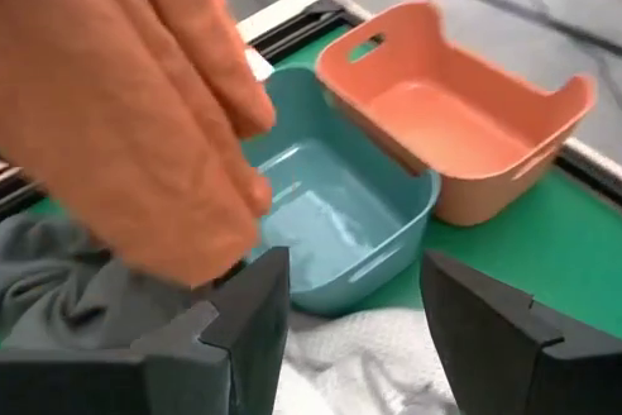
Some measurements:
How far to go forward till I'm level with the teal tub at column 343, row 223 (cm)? Something like 36.0cm.
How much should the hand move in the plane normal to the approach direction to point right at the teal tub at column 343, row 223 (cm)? Move 2.0cm right and 15.3cm down.
